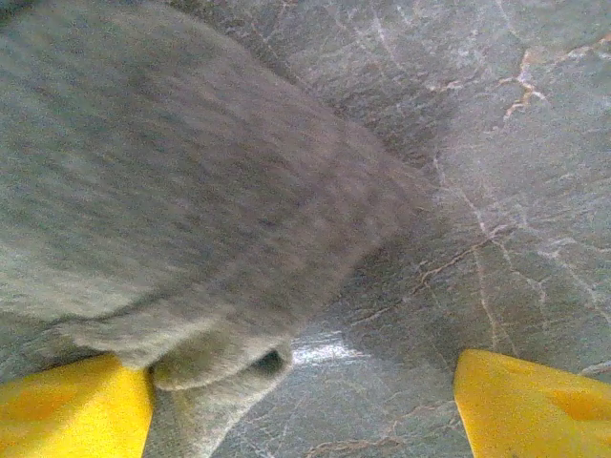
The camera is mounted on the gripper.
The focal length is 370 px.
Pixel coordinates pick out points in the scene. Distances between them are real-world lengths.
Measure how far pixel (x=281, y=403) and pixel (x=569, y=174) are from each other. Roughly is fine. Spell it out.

nine centimetres

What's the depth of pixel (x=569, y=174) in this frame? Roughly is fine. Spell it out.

eight centimetres

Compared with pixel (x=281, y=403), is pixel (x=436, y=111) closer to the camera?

yes

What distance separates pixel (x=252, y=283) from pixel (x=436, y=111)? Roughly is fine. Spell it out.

five centimetres

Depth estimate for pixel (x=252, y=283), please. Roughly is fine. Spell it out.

eight centimetres

